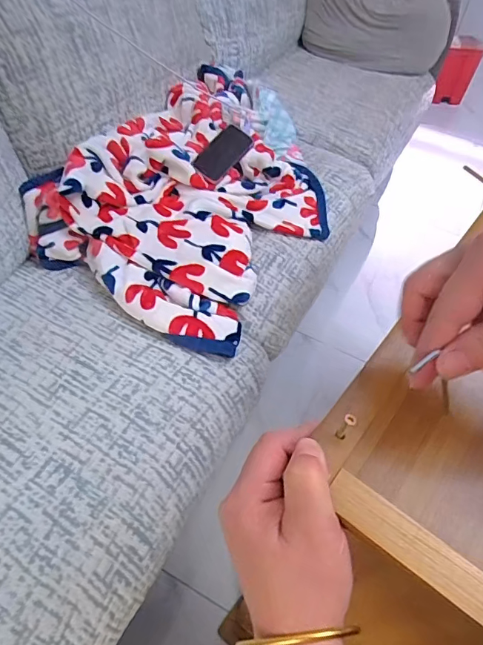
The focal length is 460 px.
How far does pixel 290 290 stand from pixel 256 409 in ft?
1.38

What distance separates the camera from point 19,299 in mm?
932

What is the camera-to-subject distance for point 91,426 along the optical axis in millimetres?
776

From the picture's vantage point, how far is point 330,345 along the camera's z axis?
146.4 cm

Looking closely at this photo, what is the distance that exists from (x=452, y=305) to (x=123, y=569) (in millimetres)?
660

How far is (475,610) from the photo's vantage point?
20.3 centimetres

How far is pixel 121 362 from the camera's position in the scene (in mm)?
853

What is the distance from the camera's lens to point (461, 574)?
21.2cm

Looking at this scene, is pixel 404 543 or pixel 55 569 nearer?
pixel 404 543

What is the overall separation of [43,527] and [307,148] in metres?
1.20

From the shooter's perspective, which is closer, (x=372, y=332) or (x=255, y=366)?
(x=255, y=366)

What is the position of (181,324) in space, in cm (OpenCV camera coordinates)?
(-11.4, 0.4, 88.0)

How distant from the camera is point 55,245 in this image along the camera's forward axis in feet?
3.19

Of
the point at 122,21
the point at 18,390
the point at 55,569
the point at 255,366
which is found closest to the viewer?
the point at 55,569

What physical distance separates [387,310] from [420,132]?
119.2 cm

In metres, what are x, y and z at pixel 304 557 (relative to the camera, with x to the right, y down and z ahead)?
(0.029, 0.107, 0.212)

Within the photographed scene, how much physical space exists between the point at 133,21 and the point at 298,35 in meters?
0.87

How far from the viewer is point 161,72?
1.14 meters

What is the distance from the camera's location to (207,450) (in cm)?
81.6

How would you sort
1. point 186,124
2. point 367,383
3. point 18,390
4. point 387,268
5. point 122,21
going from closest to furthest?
point 367,383 < point 18,390 < point 122,21 < point 186,124 < point 387,268

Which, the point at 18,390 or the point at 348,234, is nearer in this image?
the point at 18,390

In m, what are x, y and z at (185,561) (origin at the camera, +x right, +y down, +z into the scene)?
(-0.130, 0.554, 1.077)

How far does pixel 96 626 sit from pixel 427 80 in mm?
1999
